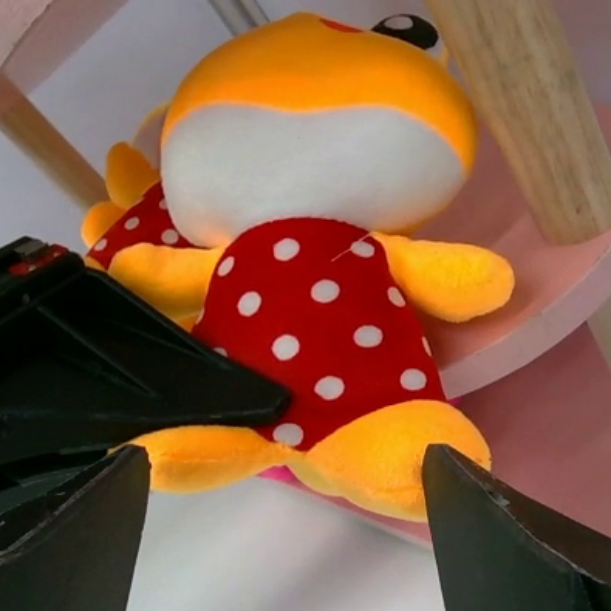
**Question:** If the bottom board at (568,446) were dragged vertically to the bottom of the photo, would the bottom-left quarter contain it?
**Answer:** no

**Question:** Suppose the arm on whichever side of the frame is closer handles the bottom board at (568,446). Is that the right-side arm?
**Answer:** yes

